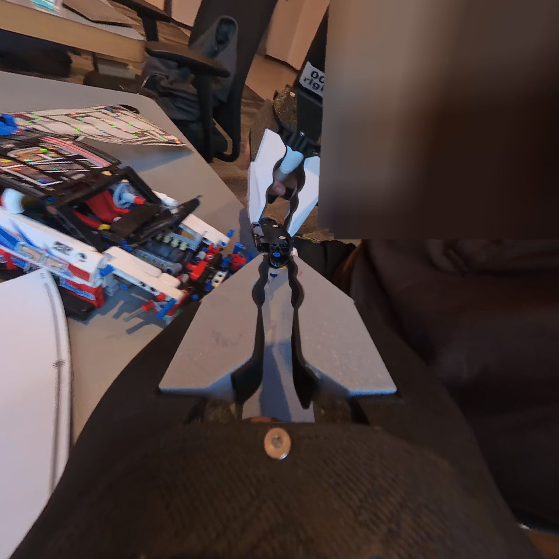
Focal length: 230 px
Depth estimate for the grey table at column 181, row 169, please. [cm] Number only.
34.7
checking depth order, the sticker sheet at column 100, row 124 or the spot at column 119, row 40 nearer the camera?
sticker sheet at column 100, row 124
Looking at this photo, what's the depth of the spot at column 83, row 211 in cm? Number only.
19.7
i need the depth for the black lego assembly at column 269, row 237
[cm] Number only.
16.5
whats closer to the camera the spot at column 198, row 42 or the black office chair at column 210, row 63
black office chair at column 210, row 63
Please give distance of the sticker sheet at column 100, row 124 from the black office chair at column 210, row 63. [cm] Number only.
57.9
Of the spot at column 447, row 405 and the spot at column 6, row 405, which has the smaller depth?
spot at column 447, row 405
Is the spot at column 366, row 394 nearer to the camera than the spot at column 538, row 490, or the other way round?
spot at column 366, row 394
